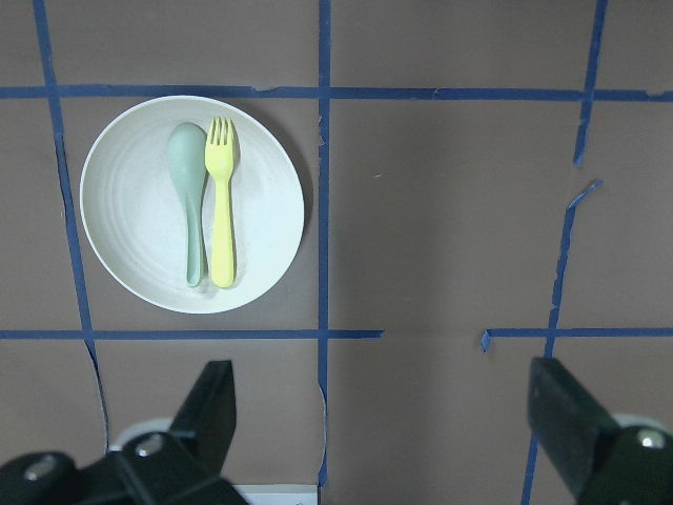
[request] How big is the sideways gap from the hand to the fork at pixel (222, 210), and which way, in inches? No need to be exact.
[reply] The sideways correction needed to align the end effector with the fork at pixel (222, 210) is 5in to the left.
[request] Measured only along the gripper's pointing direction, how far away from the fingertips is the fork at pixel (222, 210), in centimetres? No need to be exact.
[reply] To be level with the fork at pixel (222, 210), the gripper must still advance 30cm.
